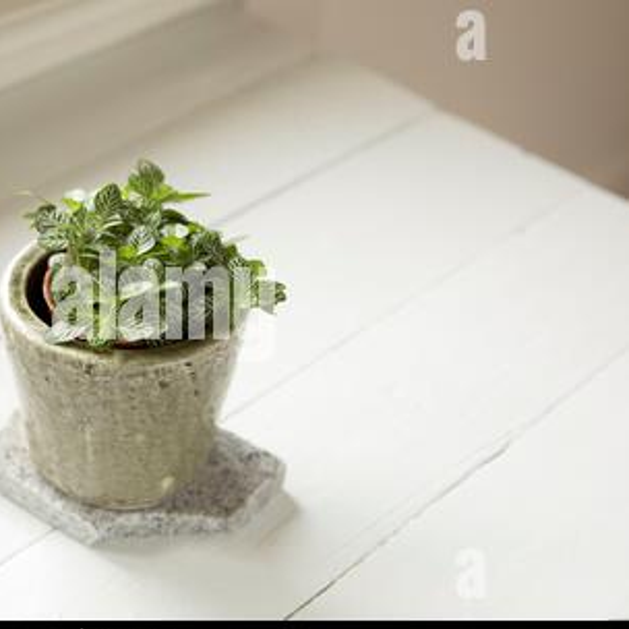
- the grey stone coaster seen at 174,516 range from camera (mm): 966
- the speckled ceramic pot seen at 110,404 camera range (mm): 901
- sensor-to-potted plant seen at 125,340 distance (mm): 881
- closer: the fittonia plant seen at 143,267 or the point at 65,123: fittonia plant seen at 143,267
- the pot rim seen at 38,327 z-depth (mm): 899
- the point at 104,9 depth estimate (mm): 1271
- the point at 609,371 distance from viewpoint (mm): 1070
